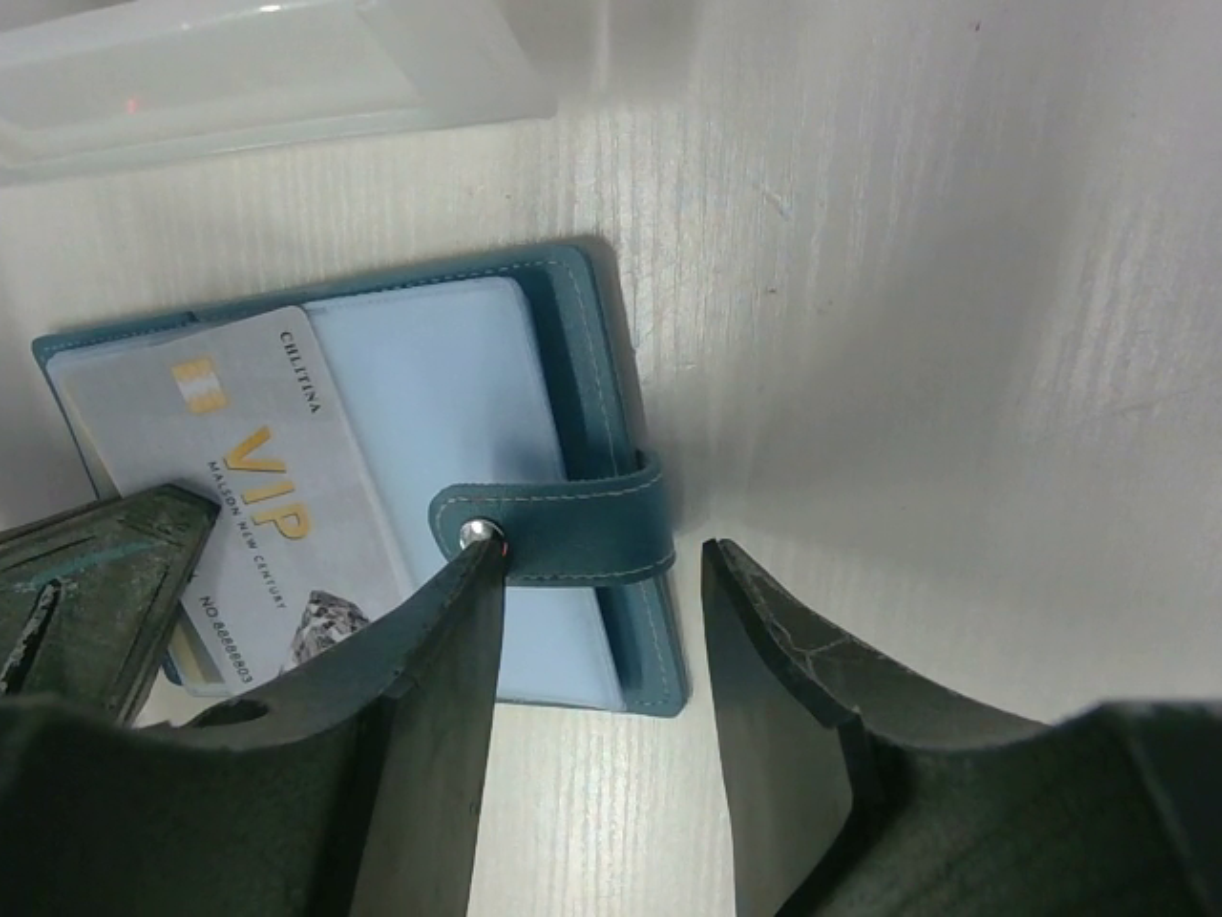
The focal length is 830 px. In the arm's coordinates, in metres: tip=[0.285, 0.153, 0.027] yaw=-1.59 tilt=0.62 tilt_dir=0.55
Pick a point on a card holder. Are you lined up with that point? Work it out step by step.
Card holder: at (587, 526)
Where the gripper would land if it went straight down: (603, 549)
Gap right in the image ≈ -0.003 m
Gap up in the image ≈ 0.004 m
Image right, in the arm's axes = (cos(yaw), sin(yaw)) = (cos(-1.59), sin(-1.59)) = (-0.019, -1.000)
Image up, in the arm's axes = (-sin(yaw), cos(yaw)) = (1.000, -0.019)
Move = gap right × image right + gap up × image up = -0.003 × (-0.019, -1.000) + 0.004 × (1.000, -0.019) = (0.004, 0.003) m
New position = tip + move = (0.285, 0.153) + (0.004, 0.003) = (0.289, 0.156) m
Length of the move = √(0.004² + 0.003²) = 0.005 m
Lined up (within 0.02 m)? 0.005 < 0.02, so yes
